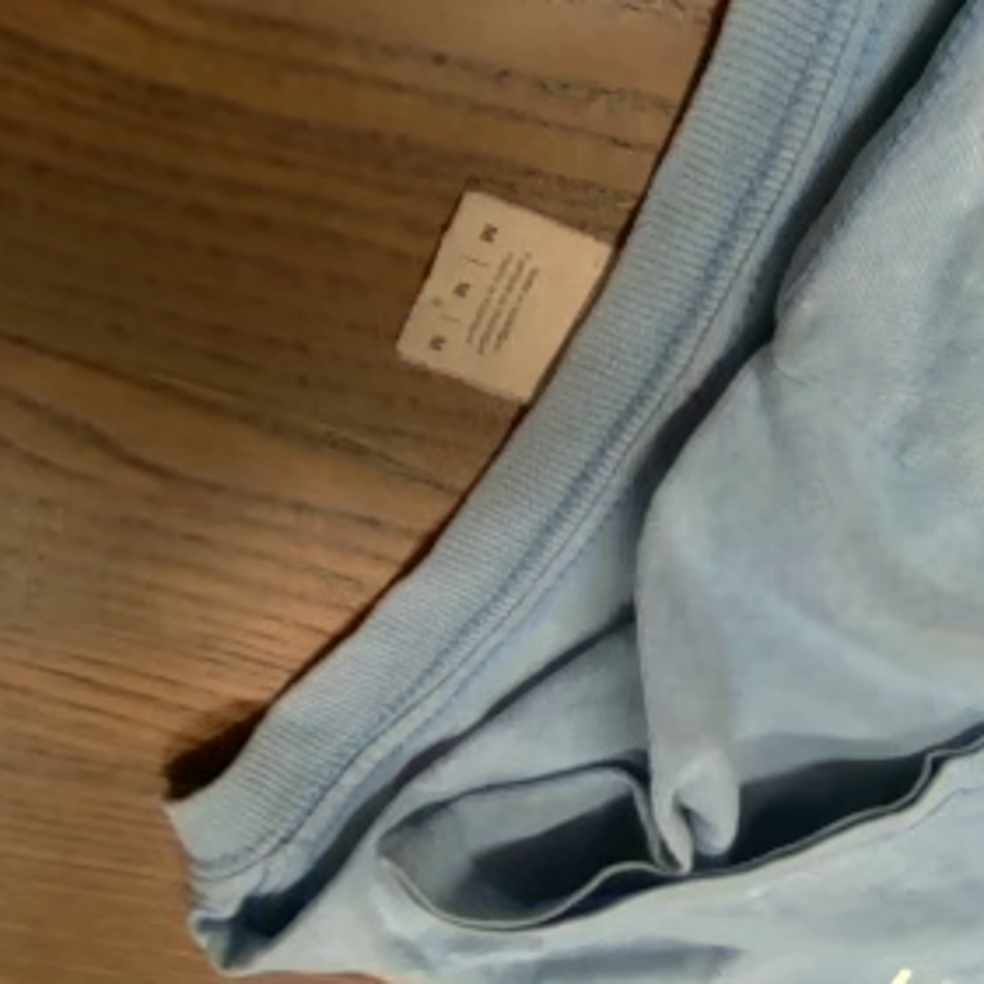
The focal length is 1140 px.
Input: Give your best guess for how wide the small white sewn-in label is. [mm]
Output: ~22 mm.
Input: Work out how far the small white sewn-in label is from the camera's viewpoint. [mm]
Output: ~163 mm.
